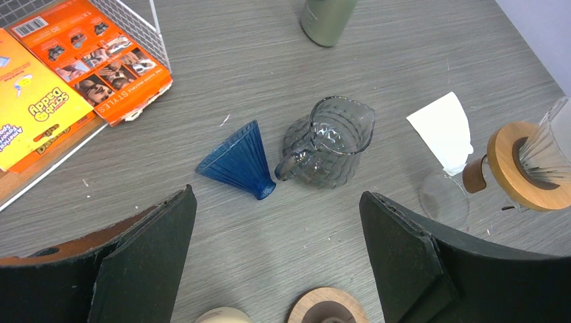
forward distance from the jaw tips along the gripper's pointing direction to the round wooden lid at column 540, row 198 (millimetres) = 75
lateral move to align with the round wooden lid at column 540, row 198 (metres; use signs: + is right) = 0.259
